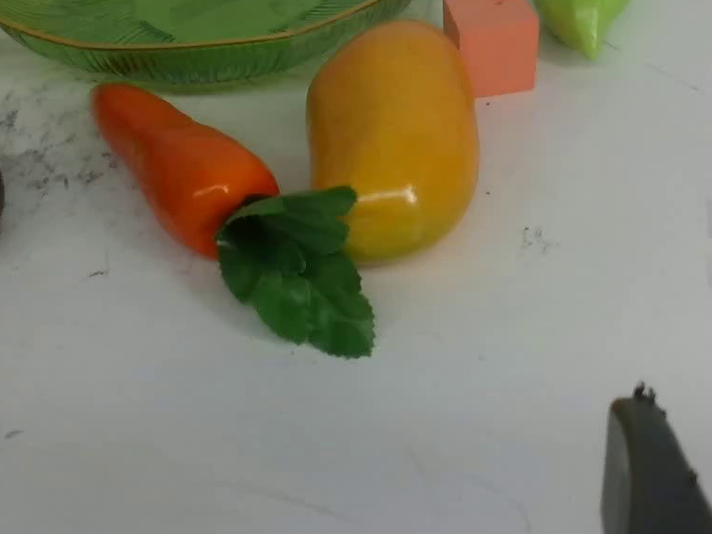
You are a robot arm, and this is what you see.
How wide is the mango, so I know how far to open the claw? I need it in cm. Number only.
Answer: 6.2
